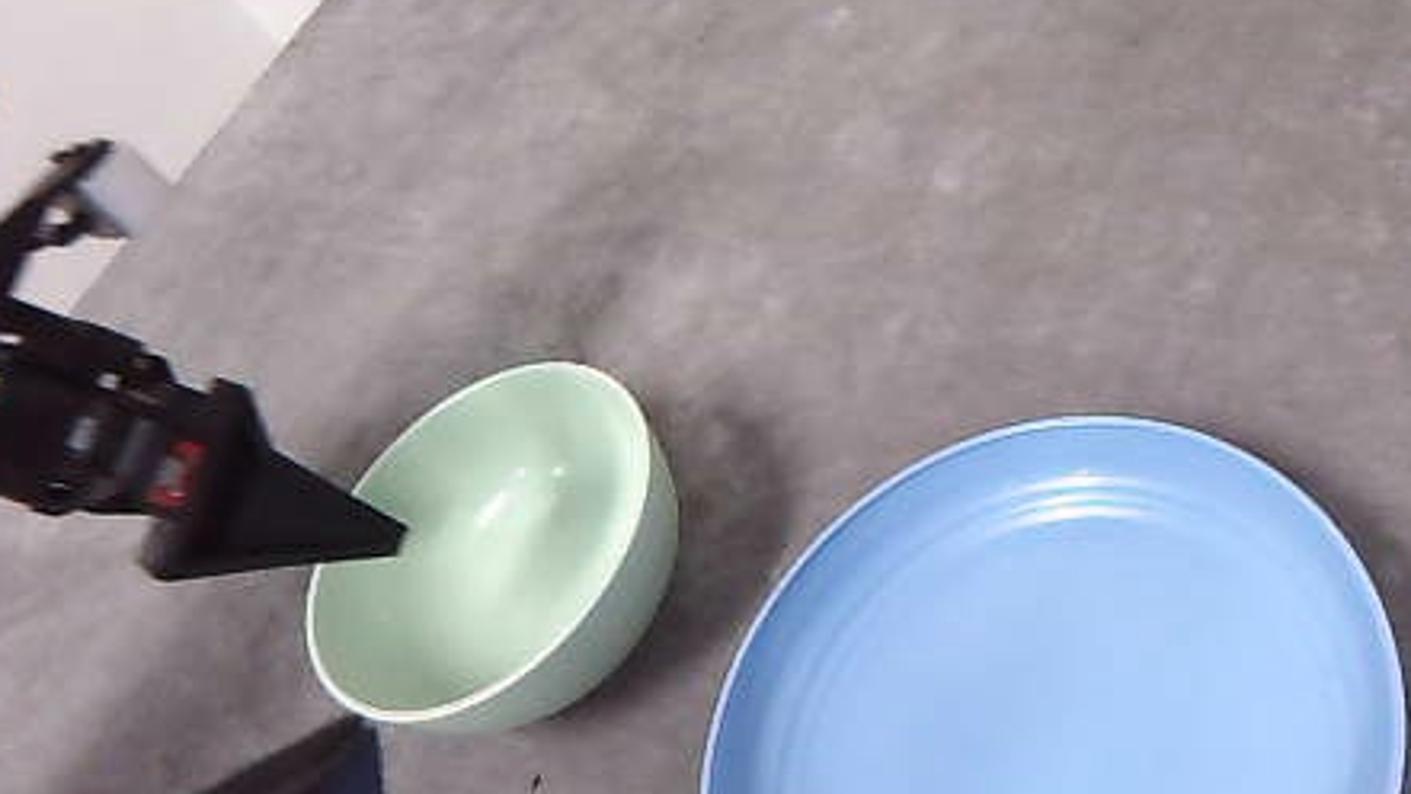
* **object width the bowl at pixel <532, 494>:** 13.4 cm
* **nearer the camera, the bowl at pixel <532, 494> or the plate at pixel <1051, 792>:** The plate
